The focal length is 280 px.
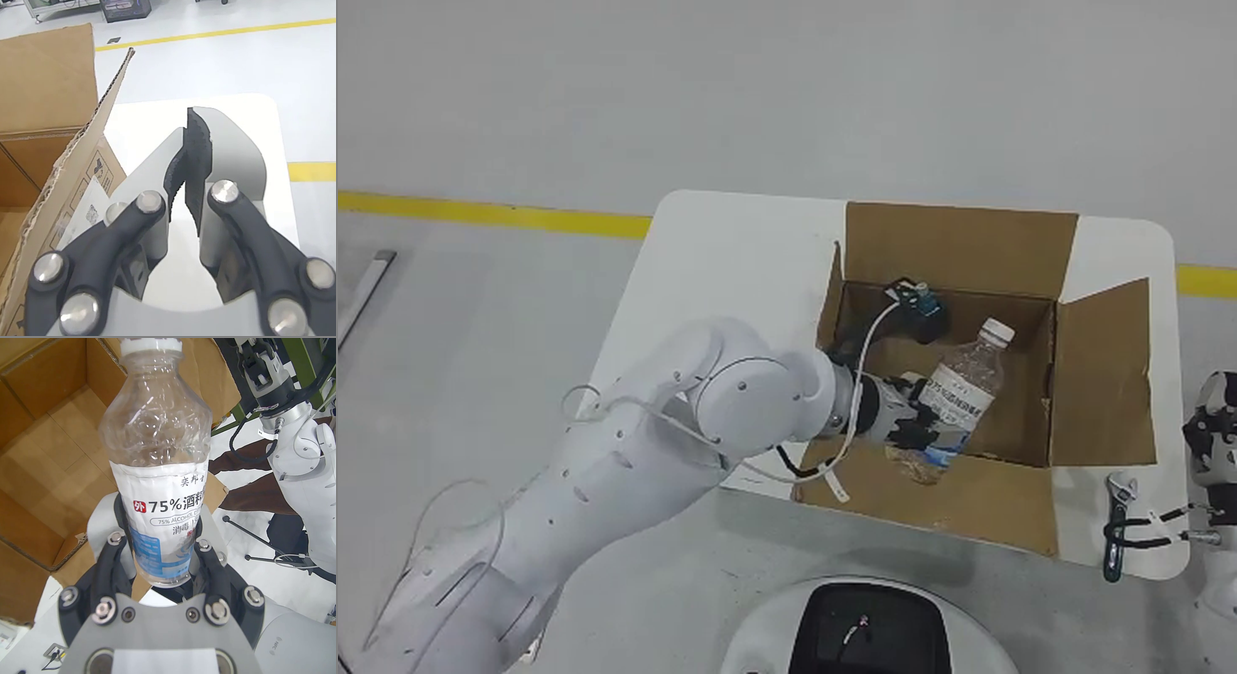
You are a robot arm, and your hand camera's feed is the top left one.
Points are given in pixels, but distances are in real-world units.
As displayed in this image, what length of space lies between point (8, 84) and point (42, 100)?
2.02 inches

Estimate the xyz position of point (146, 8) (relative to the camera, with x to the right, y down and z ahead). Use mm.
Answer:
(-257, -1692, 2779)

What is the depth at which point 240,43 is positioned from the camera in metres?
1.930

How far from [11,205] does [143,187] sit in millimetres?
470

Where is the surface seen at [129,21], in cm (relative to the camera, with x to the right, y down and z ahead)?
(-43.5, -153.7, 277.6)

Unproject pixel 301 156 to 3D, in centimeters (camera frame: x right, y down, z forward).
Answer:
(56.4, -4.1, 114.1)

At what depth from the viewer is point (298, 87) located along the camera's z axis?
1437mm

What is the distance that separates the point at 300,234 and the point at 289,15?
6.378ft

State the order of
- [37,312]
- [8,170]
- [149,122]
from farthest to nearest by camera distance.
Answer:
[149,122]
[8,170]
[37,312]

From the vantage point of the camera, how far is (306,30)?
5.981ft

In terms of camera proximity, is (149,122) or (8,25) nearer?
(149,122)

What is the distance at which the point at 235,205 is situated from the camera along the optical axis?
8.6 cm

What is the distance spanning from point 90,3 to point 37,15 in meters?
0.737

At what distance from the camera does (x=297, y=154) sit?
45.46 inches

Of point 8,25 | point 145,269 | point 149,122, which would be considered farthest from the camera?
point 8,25

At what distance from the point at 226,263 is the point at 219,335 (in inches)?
1.26

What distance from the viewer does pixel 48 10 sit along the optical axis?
3271 millimetres

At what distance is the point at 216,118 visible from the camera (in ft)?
0.369

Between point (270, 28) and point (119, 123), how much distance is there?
1.935m

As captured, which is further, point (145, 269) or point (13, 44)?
point (13, 44)

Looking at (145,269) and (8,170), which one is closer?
(145,269)

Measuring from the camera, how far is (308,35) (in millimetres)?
1778

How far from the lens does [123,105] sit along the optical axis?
0.627 metres
